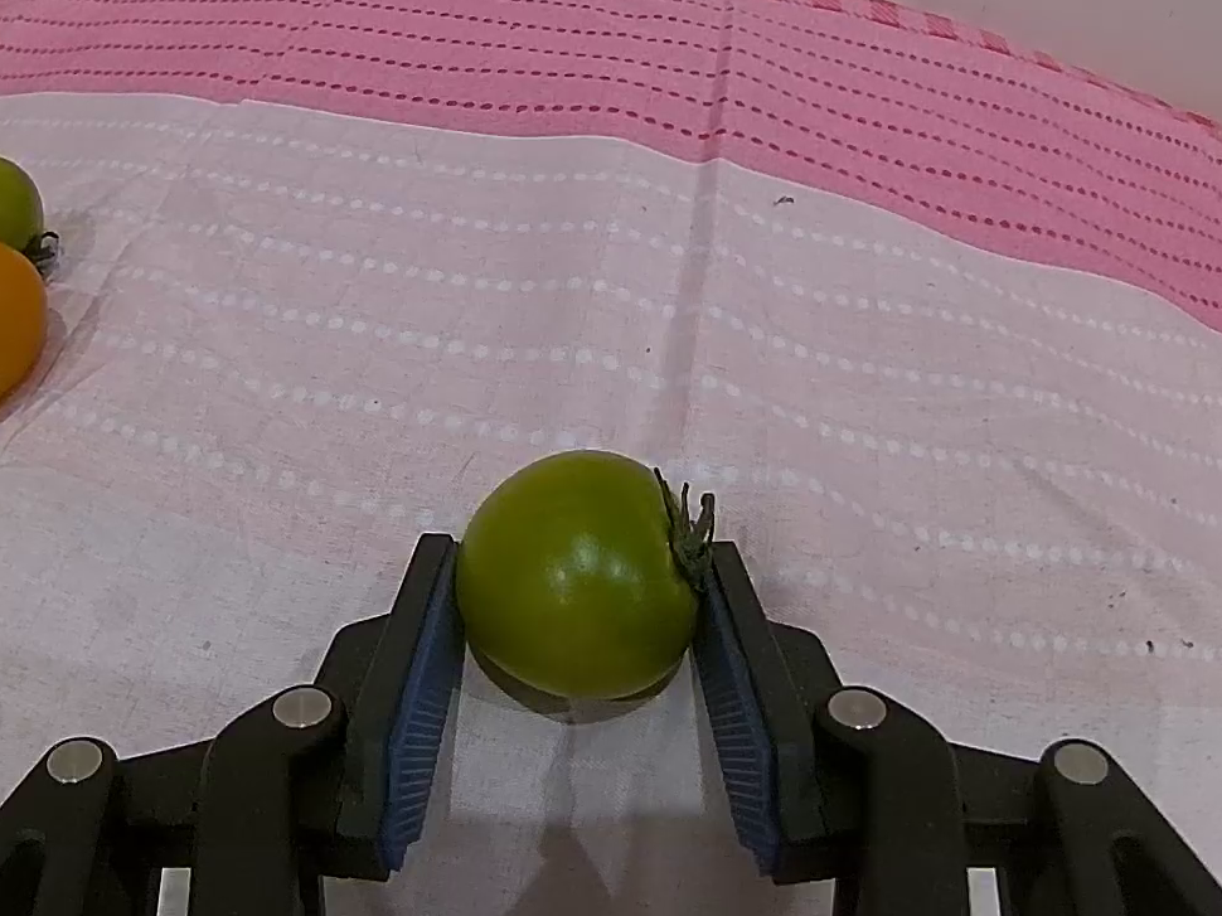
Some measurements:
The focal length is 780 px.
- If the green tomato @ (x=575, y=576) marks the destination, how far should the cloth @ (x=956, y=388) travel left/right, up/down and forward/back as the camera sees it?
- left: 0.087m / down: 0.020m / back: 0.069m
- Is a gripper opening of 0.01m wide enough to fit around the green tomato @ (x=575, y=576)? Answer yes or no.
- no
